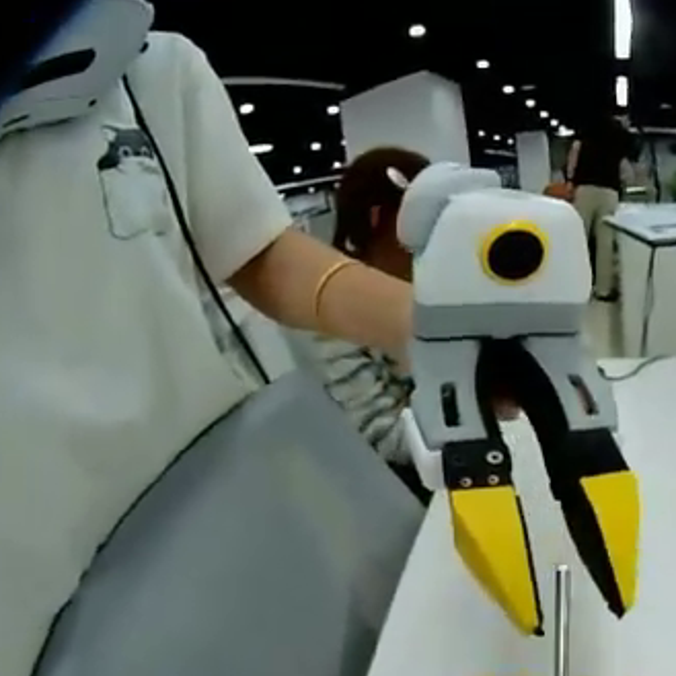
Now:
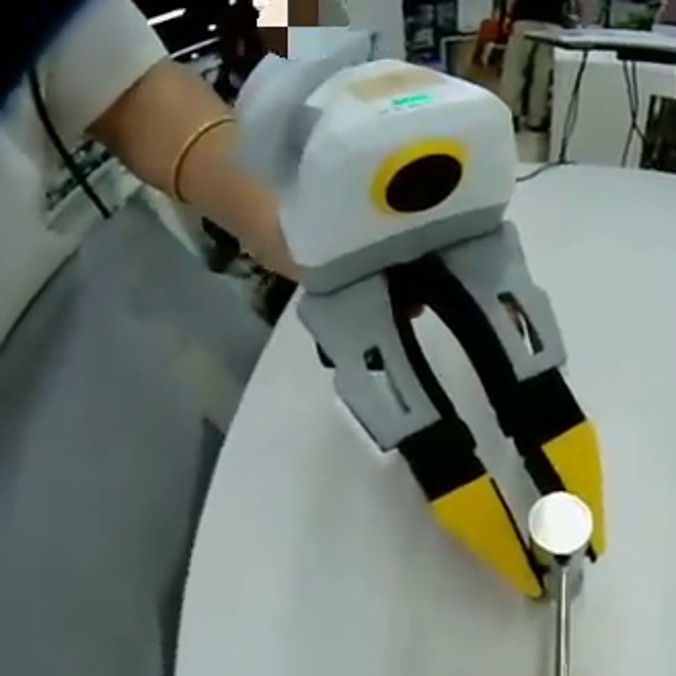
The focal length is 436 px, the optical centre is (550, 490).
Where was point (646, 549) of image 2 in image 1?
out of view
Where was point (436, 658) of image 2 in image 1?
out of view
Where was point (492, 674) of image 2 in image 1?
out of view
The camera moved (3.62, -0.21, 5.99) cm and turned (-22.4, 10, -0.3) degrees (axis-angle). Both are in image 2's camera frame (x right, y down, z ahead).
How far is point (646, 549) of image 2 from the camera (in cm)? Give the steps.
Match in image 1: out of view, so can't triangulate
Depth by eye ≈ 19.2 cm
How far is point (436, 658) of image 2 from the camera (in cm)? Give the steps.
Match in image 1: out of view, so can't triangulate
Depth by eye ≈ 16.6 cm
